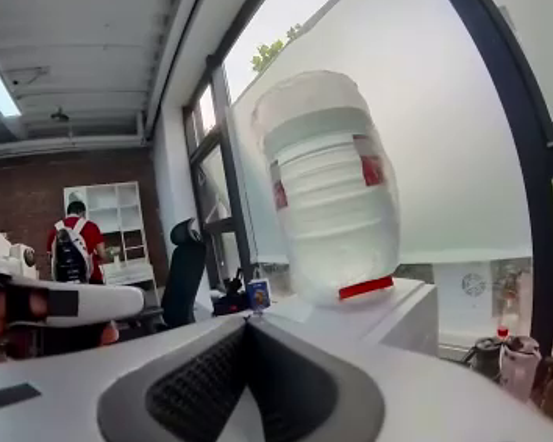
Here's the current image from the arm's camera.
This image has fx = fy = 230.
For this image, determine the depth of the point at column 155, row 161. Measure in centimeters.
The depth of the point at column 155, row 161 is 295.0 centimeters.
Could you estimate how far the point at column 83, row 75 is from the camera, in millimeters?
From where the picture was taken, the point at column 83, row 75 is about 1673 millimeters away.
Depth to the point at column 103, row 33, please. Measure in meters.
Relative to the camera, the point at column 103, row 33 sits at a depth of 1.322 meters.
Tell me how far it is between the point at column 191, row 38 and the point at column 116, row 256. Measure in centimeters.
The direct distance between the point at column 191, row 38 and the point at column 116, row 256 works out to 267.1 centimeters.
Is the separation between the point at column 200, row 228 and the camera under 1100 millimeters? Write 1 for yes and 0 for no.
0
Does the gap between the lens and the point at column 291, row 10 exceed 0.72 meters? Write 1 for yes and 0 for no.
1
